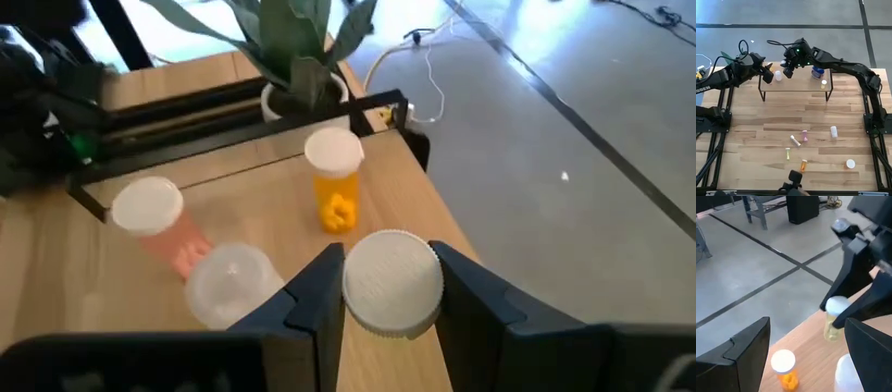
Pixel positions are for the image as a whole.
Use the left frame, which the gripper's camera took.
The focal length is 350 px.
Question: I'd like the distance from the camera to the orange bottle located at column 334, row 180. Measure in centimeters.
Answer: 16.6

Question: From where this photo was taken, how far away is the potted plant located at column 295, row 57 (centimeters)?
Answer: 29.2

Question: How far into the scene is the white-capped yellow-green bottle located at column 392, row 282, counting from the camera (centimeters)?
Answer: 8.8

Question: does the pink bottle located at column 164, row 223 sit further than 28 cm away from the lens
Answer: No.

Question: Would you say pixel column 199, row 223 is behind pixel column 123, row 217, depth-wise, from the camera's view?
Answer: Yes.

